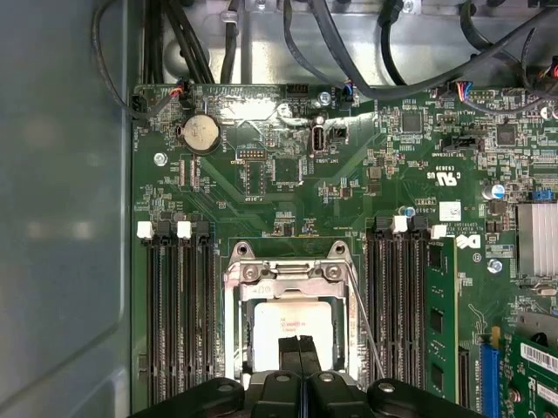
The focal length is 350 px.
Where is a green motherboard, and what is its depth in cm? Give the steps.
Location: (291, 170)
Edge pixels: (131, 247), (518, 251)
Size in pixels = sqrt((518 - 131)**2 + (251 - 247)**2) = 387 px
Real size ~ 22.5 cm
Depth = focal length * real size / size in pixels = 350 * 22.5 / 387 = 20.3 cm
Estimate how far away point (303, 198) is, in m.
0.200
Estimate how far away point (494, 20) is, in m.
0.223
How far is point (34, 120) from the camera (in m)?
0.118
